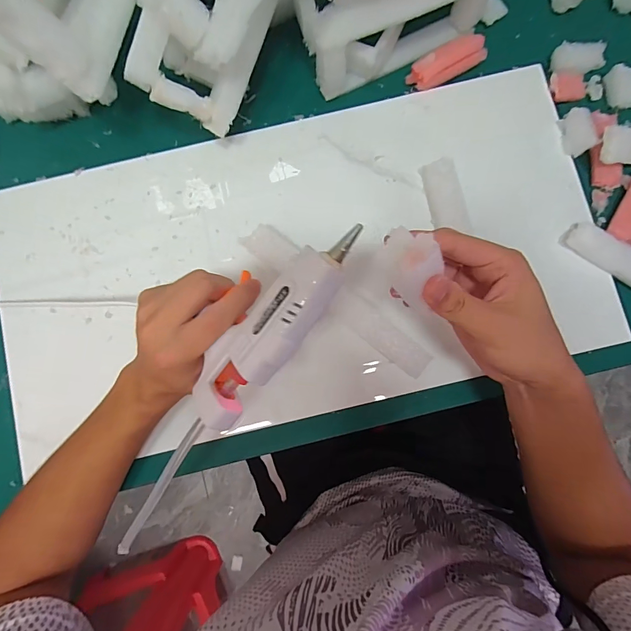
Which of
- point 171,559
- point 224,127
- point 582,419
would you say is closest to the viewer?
point 582,419

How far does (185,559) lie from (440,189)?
3.401ft

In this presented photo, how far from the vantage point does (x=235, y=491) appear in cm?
104.0

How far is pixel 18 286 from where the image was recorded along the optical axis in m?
0.38

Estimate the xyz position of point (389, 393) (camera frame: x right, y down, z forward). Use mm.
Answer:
(73, 77, 366)

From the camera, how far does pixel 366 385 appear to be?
370 mm

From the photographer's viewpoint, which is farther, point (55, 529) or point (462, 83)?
point (462, 83)

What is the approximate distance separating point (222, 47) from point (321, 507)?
0.49 meters

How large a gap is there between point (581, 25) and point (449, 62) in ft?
0.53

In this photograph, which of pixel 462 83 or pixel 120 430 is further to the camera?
pixel 462 83

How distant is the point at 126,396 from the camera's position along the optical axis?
0.987ft

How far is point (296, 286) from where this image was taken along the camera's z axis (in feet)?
0.66

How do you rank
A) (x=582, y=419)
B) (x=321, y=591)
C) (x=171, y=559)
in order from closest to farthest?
1. (x=582, y=419)
2. (x=321, y=591)
3. (x=171, y=559)

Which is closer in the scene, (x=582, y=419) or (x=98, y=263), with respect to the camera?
(x=582, y=419)

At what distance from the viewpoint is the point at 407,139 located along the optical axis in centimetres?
38.8

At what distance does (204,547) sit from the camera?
1.01m

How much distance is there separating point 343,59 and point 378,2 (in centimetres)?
5.9

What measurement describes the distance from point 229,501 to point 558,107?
3.582 feet

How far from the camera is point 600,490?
28.2cm

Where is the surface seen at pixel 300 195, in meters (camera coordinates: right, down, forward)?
(-0.016, -0.124, 0.386)

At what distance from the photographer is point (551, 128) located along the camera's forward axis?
0.38m

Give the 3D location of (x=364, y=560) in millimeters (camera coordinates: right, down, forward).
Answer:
(44, 217, 331)

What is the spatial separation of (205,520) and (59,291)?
0.88 metres
